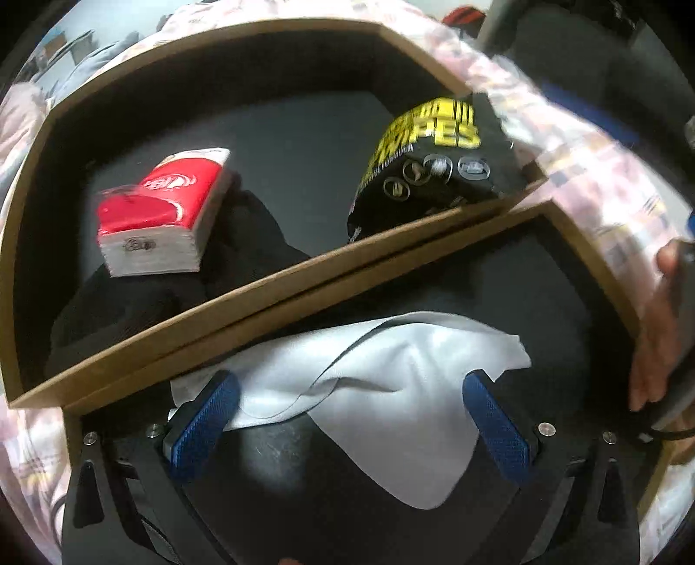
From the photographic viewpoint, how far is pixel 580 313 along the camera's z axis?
0.609ft

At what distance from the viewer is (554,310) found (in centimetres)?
18.4
